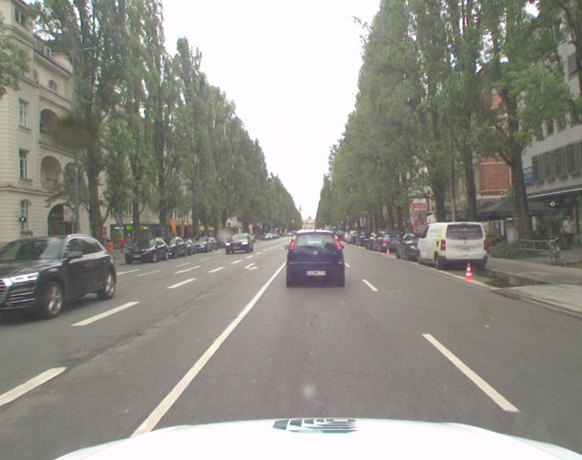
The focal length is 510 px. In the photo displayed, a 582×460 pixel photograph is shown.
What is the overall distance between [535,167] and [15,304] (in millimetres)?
37129

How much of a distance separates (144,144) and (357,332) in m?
46.4

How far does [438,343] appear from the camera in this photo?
21.4ft

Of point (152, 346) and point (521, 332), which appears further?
point (521, 332)

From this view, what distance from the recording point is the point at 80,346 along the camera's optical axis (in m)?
7.05

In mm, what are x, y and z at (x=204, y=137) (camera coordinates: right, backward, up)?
(-11676, -68942, 12372)

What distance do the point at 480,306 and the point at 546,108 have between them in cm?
1008

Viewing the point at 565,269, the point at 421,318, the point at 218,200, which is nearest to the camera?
the point at 421,318

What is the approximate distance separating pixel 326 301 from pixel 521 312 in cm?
393

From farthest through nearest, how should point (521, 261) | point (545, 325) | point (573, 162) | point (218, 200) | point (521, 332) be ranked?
point (218, 200) → point (573, 162) → point (521, 261) → point (545, 325) → point (521, 332)

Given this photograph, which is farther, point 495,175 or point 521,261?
point 495,175

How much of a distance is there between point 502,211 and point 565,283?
17628mm

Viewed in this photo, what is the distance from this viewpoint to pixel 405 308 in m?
9.90

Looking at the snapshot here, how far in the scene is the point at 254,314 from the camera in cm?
940

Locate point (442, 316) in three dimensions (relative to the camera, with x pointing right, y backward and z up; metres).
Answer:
(2.68, -8.86, -1.51)

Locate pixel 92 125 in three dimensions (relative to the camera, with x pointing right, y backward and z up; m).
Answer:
(-14.88, -38.66, 7.74)

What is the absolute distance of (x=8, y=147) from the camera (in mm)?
38027

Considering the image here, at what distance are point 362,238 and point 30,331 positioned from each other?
1743 inches

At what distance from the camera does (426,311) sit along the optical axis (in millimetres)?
9367

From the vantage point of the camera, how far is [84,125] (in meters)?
38.1

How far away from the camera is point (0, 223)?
124ft

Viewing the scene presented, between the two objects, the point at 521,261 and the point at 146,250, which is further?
the point at 146,250

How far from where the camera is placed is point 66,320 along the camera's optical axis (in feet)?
31.9
